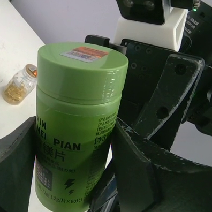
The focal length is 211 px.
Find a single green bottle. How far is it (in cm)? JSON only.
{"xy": [78, 126], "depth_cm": 10.6}
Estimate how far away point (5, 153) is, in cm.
8.5
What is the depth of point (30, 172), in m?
0.121
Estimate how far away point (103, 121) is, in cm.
10.9
